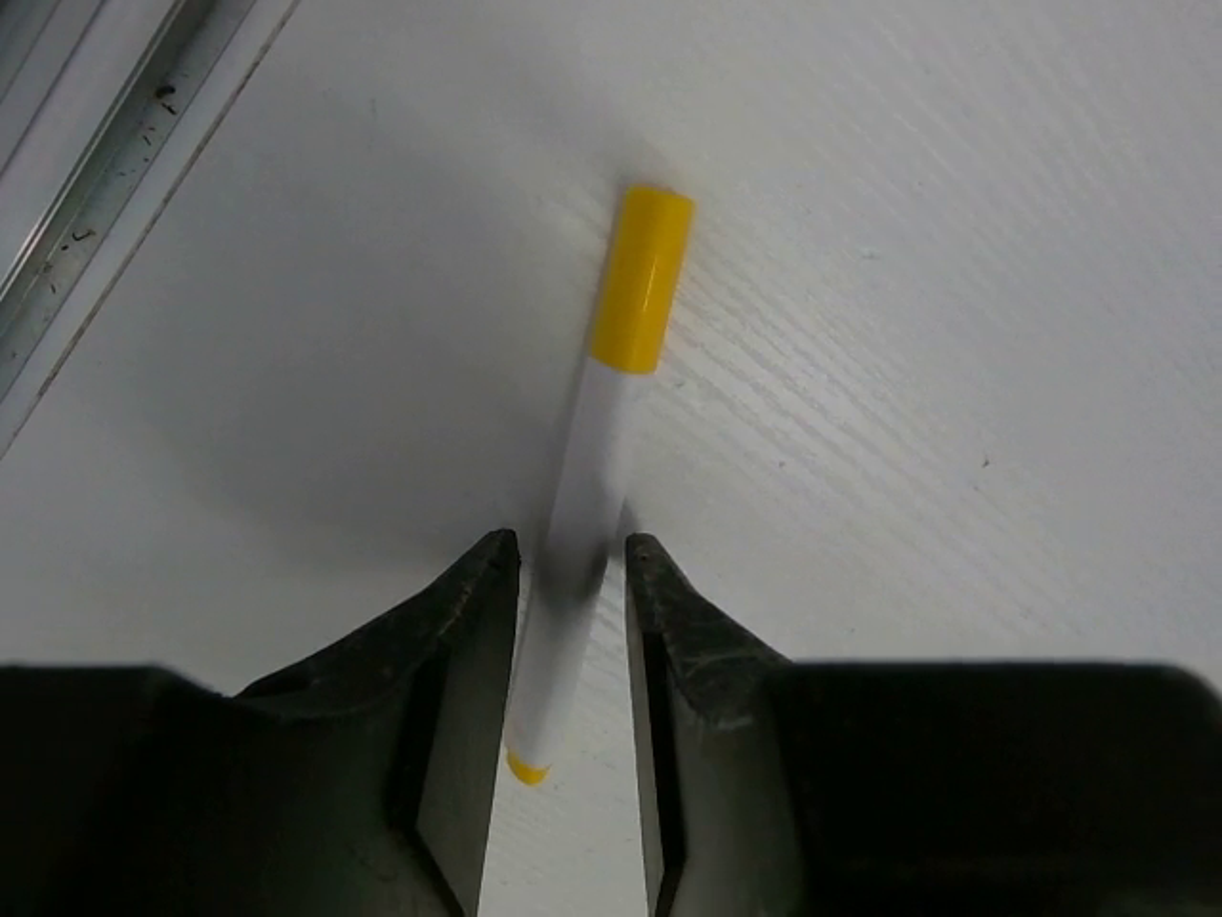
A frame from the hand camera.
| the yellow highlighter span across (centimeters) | 1.3 |
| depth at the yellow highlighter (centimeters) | 12.4 |
